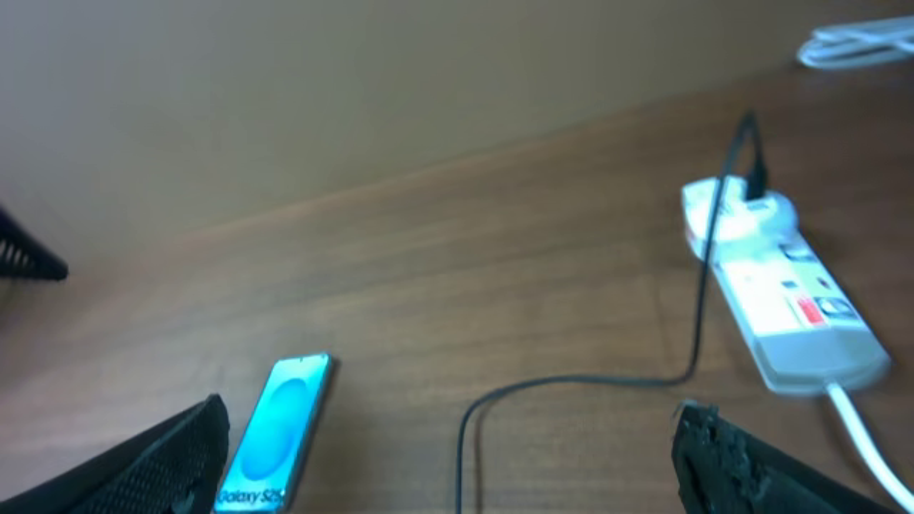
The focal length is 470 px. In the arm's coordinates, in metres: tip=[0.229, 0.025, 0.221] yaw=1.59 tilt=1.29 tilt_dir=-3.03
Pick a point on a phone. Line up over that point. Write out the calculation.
Phone: at (267, 463)
Spot straight below the gripper: below the picture
Offset right in the picture ≈ -0.237 m
Offset up in the picture ≈ 0.121 m
Picture right, in the arm's axes = (cos(yaw), sin(yaw)) = (cos(1.59), sin(1.59)) = (-0.019, 1.000)
Picture up, in the arm's axes = (-sin(yaw), cos(yaw)) = (-1.000, -0.019)
Move = offset right × picture right + offset up × picture up = -0.237 × (-0.019, 1.000) + 0.121 × (-1.000, -0.019) = (-0.116, -0.239) m
Goal = tip + move = (0.229, 0.025) + (-0.116, -0.239) = (0.113, -0.214) m
Length of the move = √((-0.116)² + (-0.239)²) = 0.266 m
Lined up already (within 0.02 m)? 0.266 ≥ 0.02, so no
